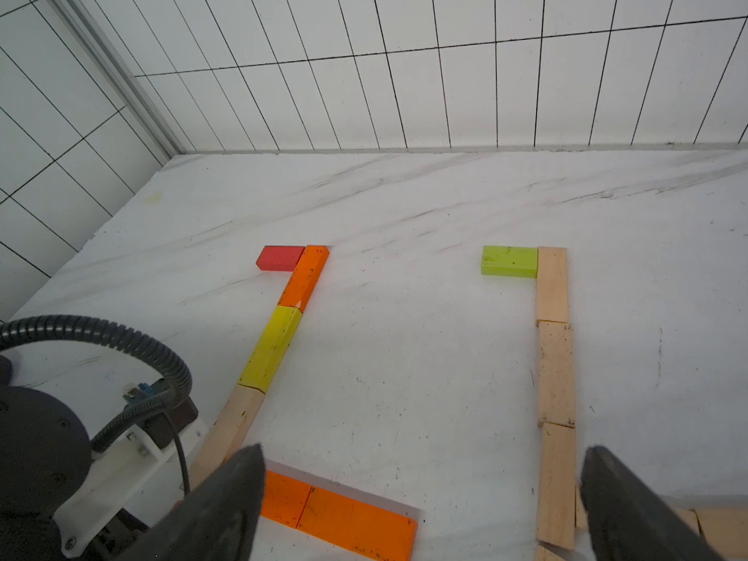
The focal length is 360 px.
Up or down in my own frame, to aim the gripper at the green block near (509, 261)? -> The gripper should go down.
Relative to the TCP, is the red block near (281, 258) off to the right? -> No
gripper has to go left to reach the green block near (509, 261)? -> No
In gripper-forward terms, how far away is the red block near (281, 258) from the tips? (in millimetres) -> Approximately 351 mm.
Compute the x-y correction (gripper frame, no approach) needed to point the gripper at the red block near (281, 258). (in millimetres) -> Move the gripper 183 mm left and 119 mm down.
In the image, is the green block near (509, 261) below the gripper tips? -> No.
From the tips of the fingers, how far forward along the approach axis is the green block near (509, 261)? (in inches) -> Something like 11.5 in.
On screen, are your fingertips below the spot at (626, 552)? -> No.
